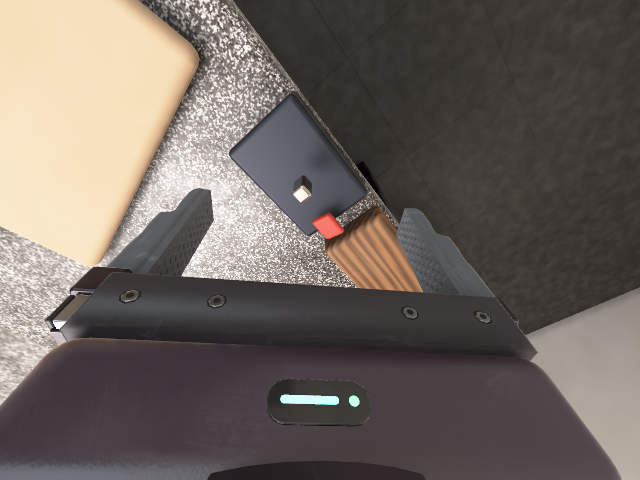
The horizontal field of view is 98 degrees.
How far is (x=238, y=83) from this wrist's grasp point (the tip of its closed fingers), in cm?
20.3

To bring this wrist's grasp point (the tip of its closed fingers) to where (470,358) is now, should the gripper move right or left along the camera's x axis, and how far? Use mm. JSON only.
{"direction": "right", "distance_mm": 41}

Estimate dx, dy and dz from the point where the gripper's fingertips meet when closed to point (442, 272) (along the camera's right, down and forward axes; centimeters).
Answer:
(5.8, 2.9, -4.7)

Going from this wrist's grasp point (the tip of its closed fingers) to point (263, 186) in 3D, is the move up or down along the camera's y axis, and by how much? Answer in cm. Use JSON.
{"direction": "up", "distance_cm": 4.2}

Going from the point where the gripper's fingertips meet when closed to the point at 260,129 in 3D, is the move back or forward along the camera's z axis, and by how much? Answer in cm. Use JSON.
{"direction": "forward", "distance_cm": 10.1}

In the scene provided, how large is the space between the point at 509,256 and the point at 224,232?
1.413m

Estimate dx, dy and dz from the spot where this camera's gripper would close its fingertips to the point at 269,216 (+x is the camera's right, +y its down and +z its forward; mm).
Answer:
(-60, -16, 201)

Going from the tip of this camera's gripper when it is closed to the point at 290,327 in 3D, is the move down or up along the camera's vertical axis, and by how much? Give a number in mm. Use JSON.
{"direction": "down", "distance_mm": 36}

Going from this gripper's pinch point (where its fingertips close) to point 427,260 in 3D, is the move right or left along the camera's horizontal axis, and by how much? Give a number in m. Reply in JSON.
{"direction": "right", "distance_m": 0.057}

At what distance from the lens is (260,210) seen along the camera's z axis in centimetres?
35.9

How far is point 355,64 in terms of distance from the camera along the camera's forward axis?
0.901 metres

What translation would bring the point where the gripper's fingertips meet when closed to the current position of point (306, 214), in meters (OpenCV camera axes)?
(-0.009, -0.013, 0.150)

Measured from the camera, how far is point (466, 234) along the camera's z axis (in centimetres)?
125.5

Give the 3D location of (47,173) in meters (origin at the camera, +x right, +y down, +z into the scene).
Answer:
(-0.297, -0.073, 0.300)

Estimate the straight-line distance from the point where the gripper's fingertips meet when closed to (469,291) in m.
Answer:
0.093

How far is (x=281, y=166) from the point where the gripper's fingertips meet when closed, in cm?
13.9

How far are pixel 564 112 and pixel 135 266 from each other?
1.379m

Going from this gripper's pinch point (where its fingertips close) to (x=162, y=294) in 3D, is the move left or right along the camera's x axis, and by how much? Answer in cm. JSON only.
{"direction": "left", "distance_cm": 3.3}

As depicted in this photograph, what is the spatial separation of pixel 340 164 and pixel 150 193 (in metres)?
0.241

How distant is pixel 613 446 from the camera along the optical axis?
115.5 centimetres
